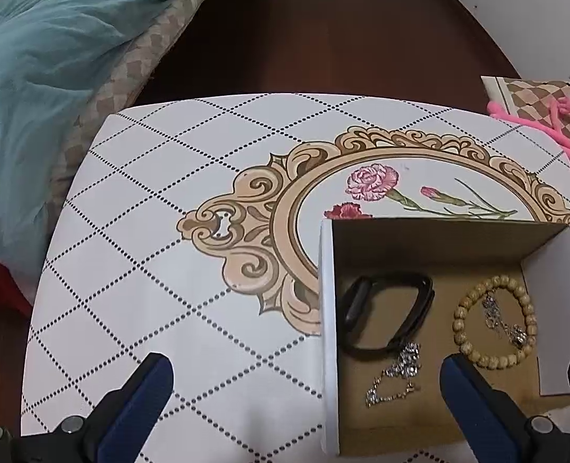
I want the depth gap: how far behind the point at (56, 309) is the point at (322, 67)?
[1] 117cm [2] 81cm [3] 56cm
[2]
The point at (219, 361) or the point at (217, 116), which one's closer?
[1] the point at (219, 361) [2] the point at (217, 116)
[1]
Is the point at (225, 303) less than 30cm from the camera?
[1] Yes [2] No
[1]
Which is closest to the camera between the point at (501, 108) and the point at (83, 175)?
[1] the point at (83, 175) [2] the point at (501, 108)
[1]
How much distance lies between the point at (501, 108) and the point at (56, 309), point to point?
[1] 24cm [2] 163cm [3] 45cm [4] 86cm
[4]
